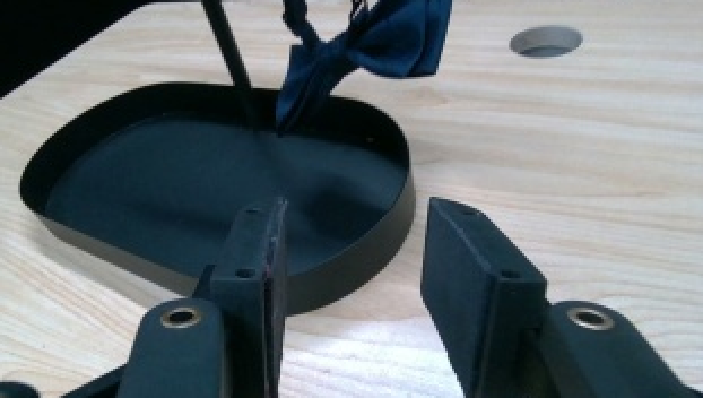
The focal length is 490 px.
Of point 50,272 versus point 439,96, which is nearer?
point 50,272

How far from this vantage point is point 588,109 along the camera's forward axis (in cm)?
31.3

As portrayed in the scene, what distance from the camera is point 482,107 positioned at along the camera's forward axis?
336 millimetres

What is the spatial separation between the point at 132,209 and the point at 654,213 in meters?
0.308

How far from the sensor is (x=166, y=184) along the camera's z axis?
0.342m

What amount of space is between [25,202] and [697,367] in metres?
0.379

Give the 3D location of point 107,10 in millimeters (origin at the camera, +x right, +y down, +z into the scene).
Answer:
(-475, -367, 933)

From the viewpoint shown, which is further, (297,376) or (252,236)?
(297,376)

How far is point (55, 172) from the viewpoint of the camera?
0.375 meters

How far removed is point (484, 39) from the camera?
404mm

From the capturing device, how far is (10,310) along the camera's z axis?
28.1cm

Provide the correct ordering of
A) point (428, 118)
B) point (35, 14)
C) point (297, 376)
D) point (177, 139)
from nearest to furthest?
point (297, 376), point (428, 118), point (177, 139), point (35, 14)

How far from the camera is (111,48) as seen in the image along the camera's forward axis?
0.577 m

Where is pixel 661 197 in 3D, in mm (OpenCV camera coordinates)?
(150, 0, 251)

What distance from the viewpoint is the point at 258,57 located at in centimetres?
47.1

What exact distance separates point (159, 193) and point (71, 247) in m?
0.068

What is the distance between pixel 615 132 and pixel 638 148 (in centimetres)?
1.8

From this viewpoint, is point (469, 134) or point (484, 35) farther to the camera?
point (484, 35)

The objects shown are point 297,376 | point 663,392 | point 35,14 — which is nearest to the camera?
point 663,392

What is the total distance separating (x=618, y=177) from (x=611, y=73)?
0.338ft

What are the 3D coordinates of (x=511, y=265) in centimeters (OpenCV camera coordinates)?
(2.5, 1.0, 7.8)

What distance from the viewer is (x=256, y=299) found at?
0.072m

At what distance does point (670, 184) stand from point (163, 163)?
31.9 centimetres
